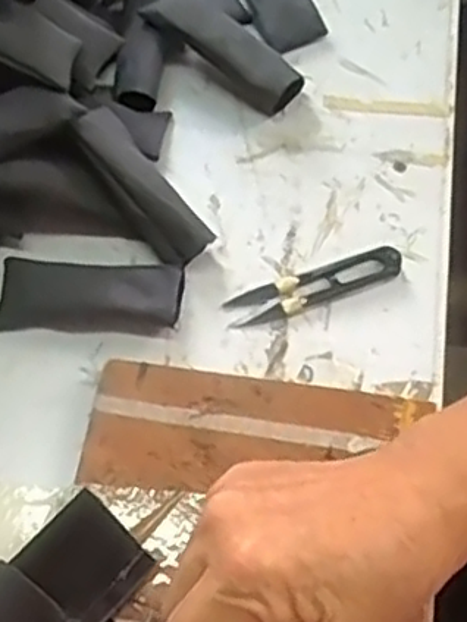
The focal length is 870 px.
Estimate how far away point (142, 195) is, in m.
0.477
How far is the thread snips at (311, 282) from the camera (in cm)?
48.6
